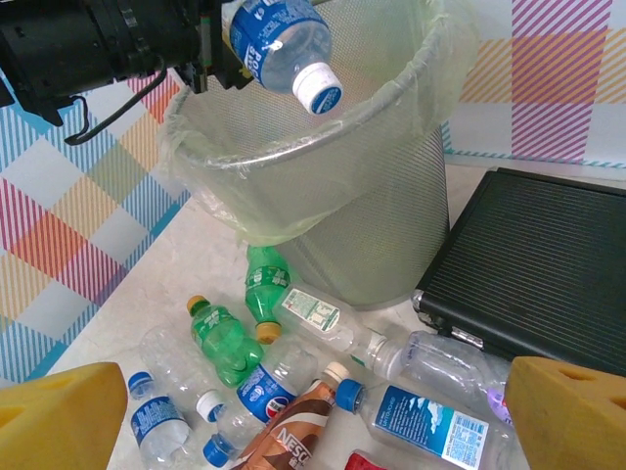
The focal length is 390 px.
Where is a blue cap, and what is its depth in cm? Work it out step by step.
Pixel: (348, 391)
Endpoints: (343, 408), (352, 380)
Span in pixels = √((352 - 343)² + (408 - 380)²) = 29 px
Real span ≈ 2.9 cm
Distance from the camera = focal length × real span / span in pixels = 390 × 2.9 / 29 = 39.0 cm
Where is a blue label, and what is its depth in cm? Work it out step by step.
Pixel: (261, 394)
Endpoints: (246, 380), (280, 411)
Span in pixels = √((280 - 246)² + (411 - 380)²) = 46 px
Real span ≈ 5.0 cm
Distance from the camera = focal length × real span / span in pixels = 390 × 5.0 / 46 = 42.4 cm
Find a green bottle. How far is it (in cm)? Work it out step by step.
Pixel: (220, 335)
Endpoints: (203, 352), (238, 321)
Span in pixels = √((238 - 203)² + (352 - 321)²) = 47 px
Real span ≈ 5.7 cm
Distance from the camera = focal length × real span / span in pixels = 390 × 5.7 / 47 = 47.3 cm
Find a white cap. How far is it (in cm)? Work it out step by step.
Pixel: (318, 88)
Endpoints: (303, 69), (332, 107)
Span in pixels = √((332 - 303)² + (107 - 69)²) = 48 px
Real span ≈ 3.3 cm
Distance from the camera = focal length × real span / span in pixels = 390 × 3.3 / 48 = 26.8 cm
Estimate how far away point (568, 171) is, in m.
0.515
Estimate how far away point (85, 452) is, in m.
0.079
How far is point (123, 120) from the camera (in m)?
0.722
